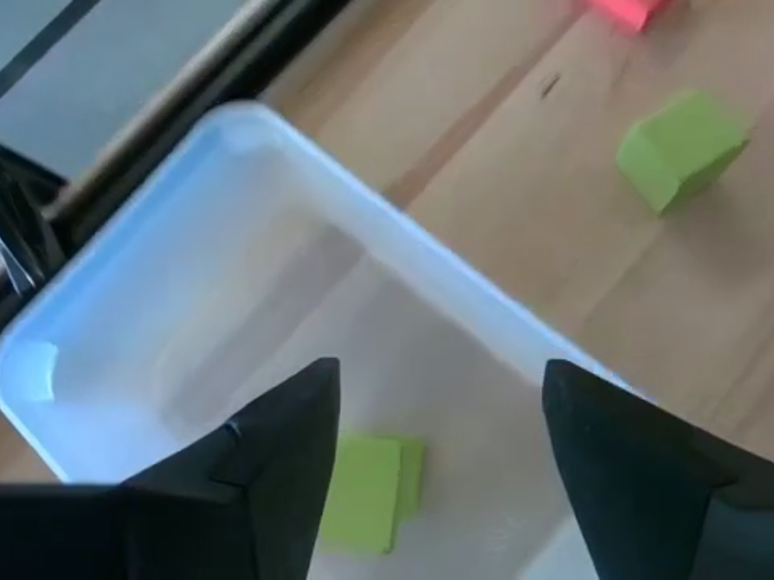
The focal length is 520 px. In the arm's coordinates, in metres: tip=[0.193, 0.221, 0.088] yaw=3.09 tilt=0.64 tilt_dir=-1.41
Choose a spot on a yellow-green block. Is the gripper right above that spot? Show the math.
Yellow-green block: at (370, 490)
Where the gripper would land: (470, 411)
Gap right in the picture ≈ -0.027 m
Gap up in the picture ≈ -0.024 m
Picture right, in the arm's axes = (cos(yaw), sin(yaw)) = (cos(3.09), sin(3.09)) = (-0.999, 0.052)
Picture up, in the arm's axes = (-sin(yaw), cos(yaw)) = (-0.052, -0.999)
Move = gap right × picture right + gap up × picture up = -0.027 × (-0.999, 0.052) + (-0.024) × (-0.052, -0.999) = (0.028, 0.023) m
New position = tip + move = (0.193, 0.221) + (0.028, 0.023) = (0.221, 0.244) m
Distance to move = √(0.028² + 0.023²) = 0.036 m
Lined up (within 0.02 m)? 0.036 ≥ 0.02, so no
